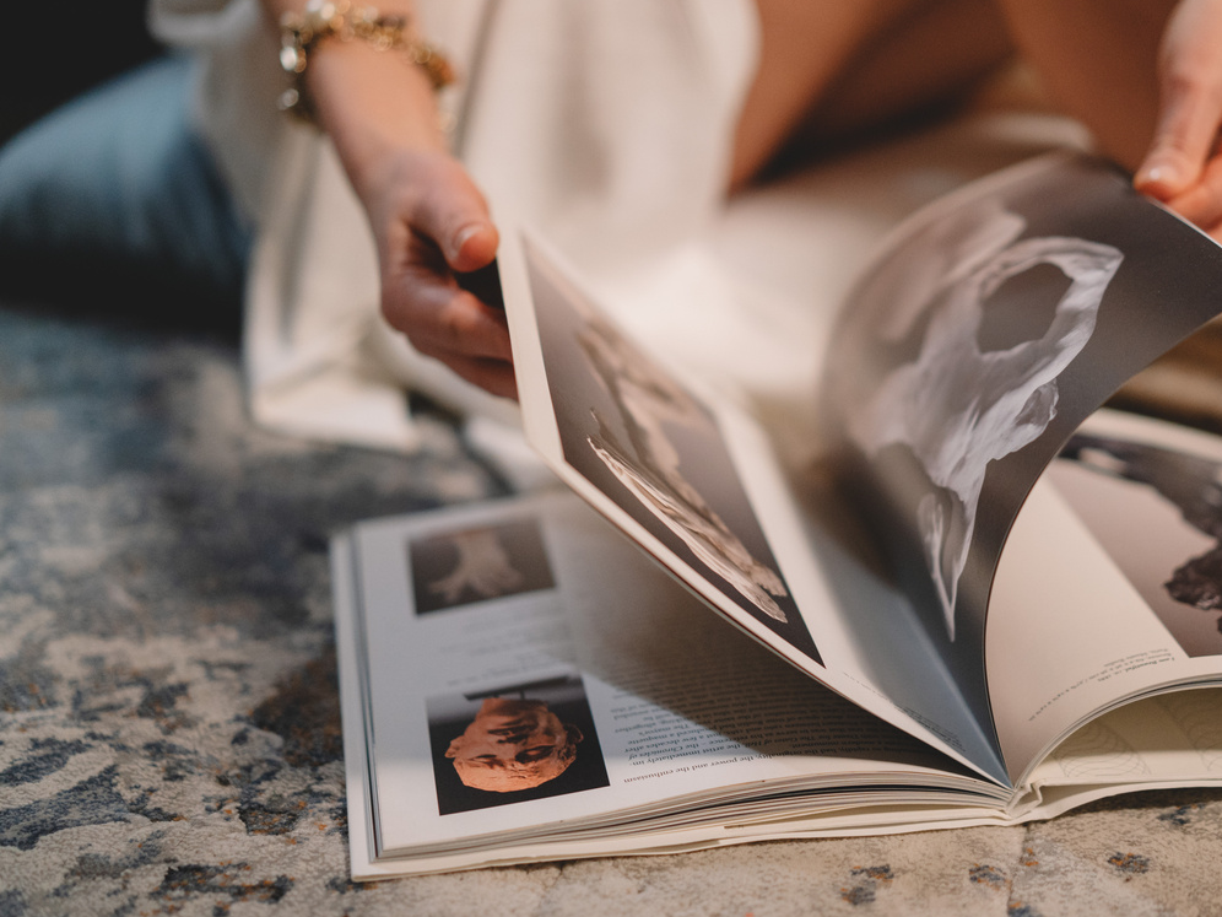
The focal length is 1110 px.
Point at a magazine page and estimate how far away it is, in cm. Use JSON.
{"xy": [579, 690], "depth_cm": 36.2}
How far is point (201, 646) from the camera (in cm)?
40.7
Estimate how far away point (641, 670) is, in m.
0.370
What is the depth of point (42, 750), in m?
0.355
